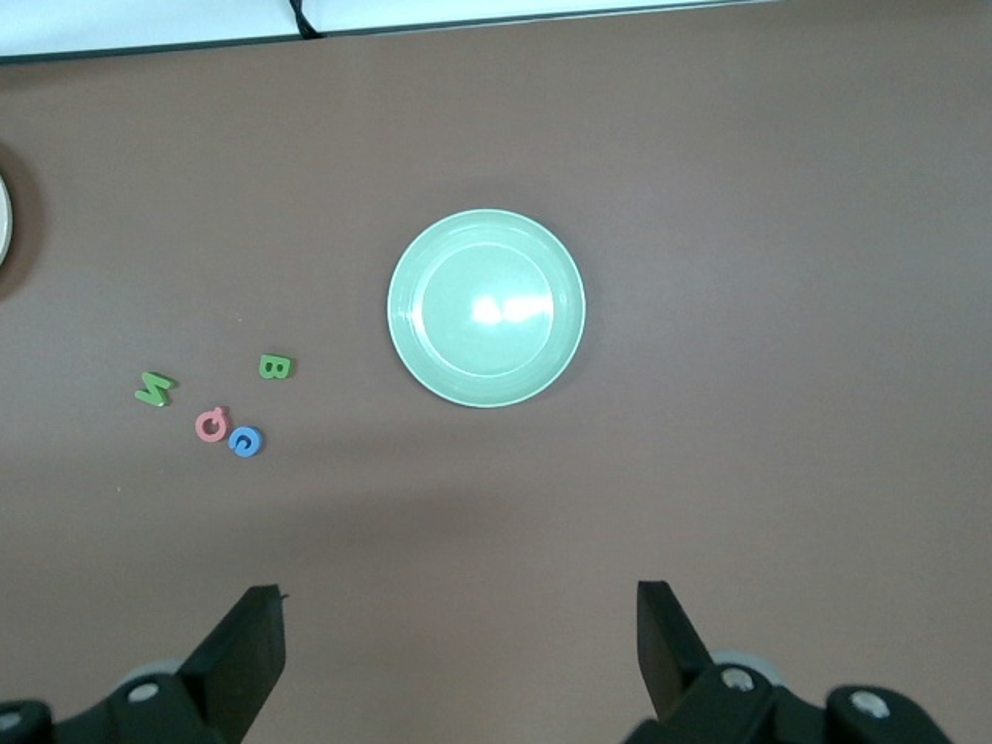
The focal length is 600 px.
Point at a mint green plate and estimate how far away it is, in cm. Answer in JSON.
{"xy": [487, 298], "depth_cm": 61.9}
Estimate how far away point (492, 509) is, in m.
0.63
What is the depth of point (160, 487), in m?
0.64
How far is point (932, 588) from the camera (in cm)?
62.5
